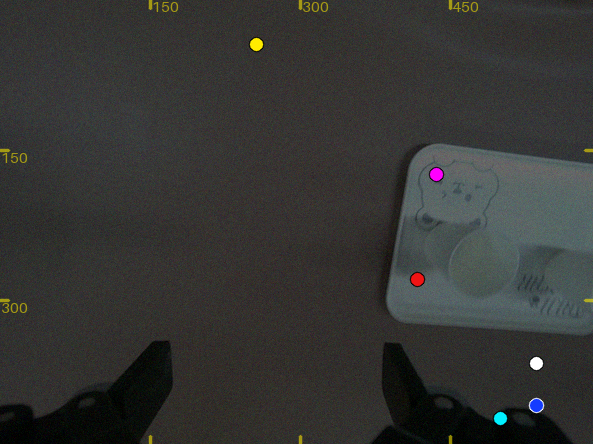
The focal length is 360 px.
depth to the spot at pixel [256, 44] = 38.5 centimetres.
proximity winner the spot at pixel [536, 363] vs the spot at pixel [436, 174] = The spot at pixel [436, 174].
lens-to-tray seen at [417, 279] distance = 45.0 centimetres.
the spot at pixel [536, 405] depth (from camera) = 50.7 centimetres.
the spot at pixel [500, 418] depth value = 9.9 centimetres.
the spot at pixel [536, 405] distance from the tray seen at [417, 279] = 27.4 centimetres.
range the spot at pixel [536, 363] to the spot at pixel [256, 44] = 54.8 centimetres.
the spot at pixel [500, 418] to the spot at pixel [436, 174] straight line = 36.3 centimetres.
